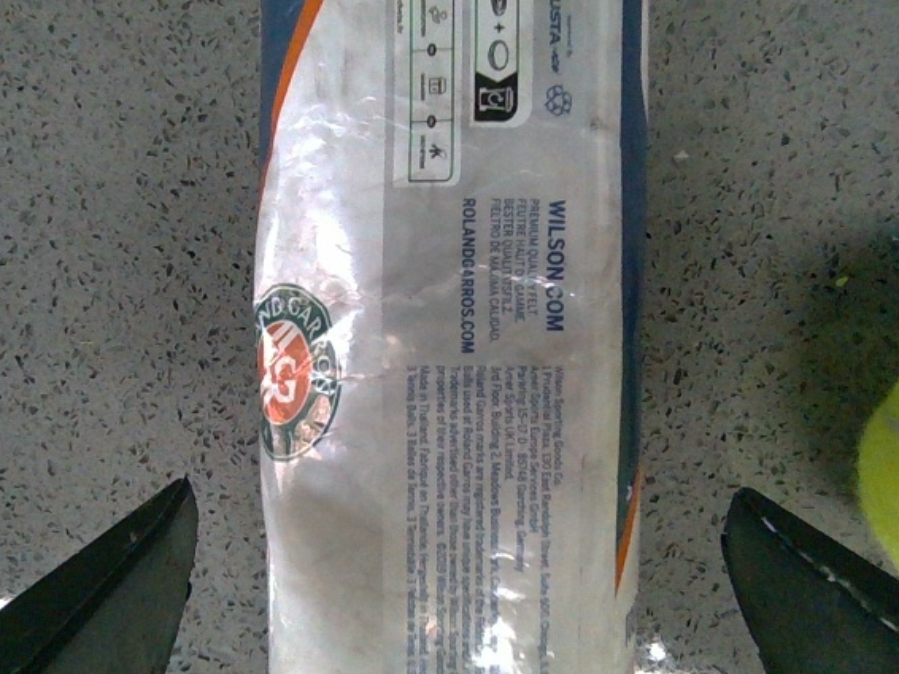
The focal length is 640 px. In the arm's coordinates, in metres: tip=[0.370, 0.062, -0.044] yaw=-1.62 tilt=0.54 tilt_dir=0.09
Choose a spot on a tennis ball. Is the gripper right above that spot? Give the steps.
Tennis ball: at (877, 507)
Where the gripper would land: (448, 502)
Gap right in the picture: about 0.096 m
Gap up in the picture: about -0.008 m
Picture right, in the arm's axes = (cos(yaw), sin(yaw)) = (cos(-1.62), sin(-1.62)) = (-0.049, -0.999)
Picture up, in the arm's axes = (-sin(yaw), cos(yaw)) = (0.999, -0.049)
Move = gap right * picture right + gap up * picture up = 0.096 * (-0.049, -0.999) + (-0.008) * (0.999, -0.049) = (-0.013, -0.096) m
New position = tip + move = (0.370, 0.062) + (-0.013, -0.096) = (0.357, -0.034) m
Distance to move = sqrt((-0.013)^2 + (-0.096)^2) = 0.097 m
Lined up (within 0.02 m)? 0.097 >= 0.02, so no
